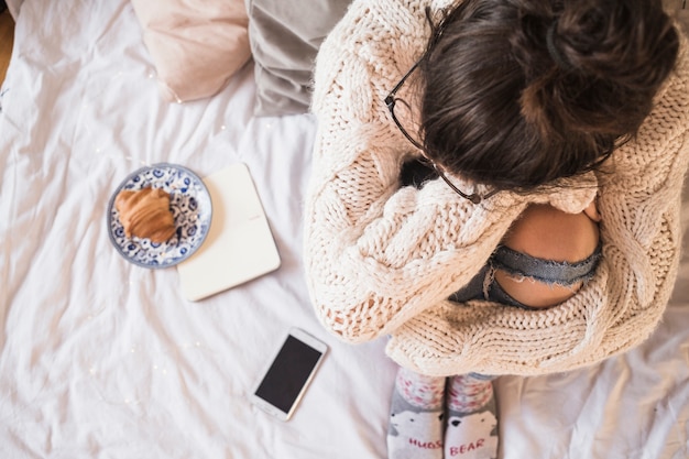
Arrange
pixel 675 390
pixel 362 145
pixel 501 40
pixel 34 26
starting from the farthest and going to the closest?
1. pixel 34 26
2. pixel 675 390
3. pixel 362 145
4. pixel 501 40

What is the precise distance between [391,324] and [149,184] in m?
0.56

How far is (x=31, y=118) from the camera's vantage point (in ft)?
3.35

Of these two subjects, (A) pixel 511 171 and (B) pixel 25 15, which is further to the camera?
(B) pixel 25 15

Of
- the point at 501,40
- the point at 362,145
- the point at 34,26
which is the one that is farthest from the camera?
the point at 34,26

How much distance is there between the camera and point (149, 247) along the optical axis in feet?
3.13

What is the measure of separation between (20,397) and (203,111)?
563 mm

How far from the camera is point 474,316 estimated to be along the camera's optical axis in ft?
2.33

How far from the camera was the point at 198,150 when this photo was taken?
1013 millimetres

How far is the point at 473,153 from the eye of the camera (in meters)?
0.43

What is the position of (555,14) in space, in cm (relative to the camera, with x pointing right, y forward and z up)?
(14, 37, 14)

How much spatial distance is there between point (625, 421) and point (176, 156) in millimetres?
847

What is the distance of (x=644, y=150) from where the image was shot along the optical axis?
0.57m

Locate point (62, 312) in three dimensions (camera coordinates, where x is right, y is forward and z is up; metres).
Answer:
(-0.47, 0.94, -0.14)

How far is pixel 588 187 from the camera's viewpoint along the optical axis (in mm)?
548

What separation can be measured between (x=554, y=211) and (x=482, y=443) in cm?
44

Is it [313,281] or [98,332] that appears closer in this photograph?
[313,281]

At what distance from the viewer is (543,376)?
34.3 inches

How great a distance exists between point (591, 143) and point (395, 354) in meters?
0.38

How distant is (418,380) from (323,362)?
0.53 feet

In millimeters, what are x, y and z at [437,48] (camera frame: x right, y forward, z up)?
(76, 463, 148)

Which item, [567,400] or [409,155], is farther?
[567,400]

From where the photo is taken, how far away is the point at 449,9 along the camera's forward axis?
0.52 meters
